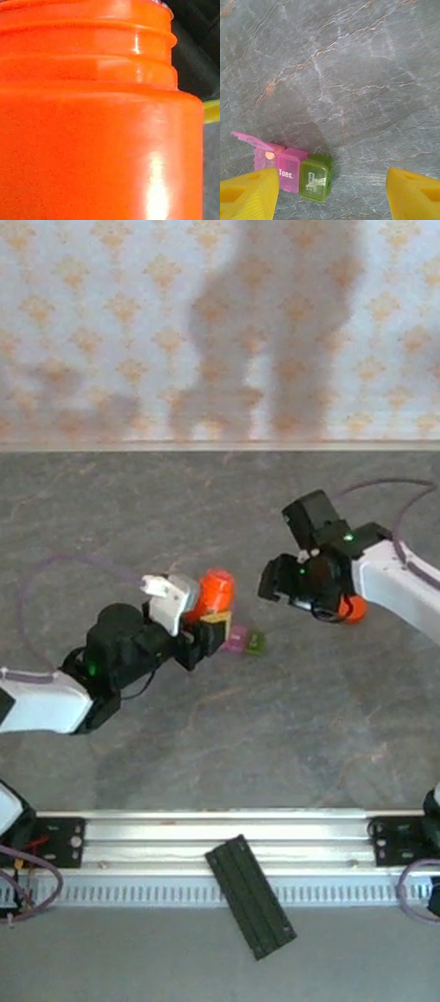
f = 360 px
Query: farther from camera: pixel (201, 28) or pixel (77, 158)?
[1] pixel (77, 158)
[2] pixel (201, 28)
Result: [2] pixel (201, 28)
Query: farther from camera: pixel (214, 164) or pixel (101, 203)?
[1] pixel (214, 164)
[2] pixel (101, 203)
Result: [1] pixel (214, 164)
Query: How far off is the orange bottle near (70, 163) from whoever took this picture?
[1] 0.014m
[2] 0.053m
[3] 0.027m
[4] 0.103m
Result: [2] 0.053m
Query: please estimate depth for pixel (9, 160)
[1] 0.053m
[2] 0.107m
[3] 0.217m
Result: [1] 0.053m
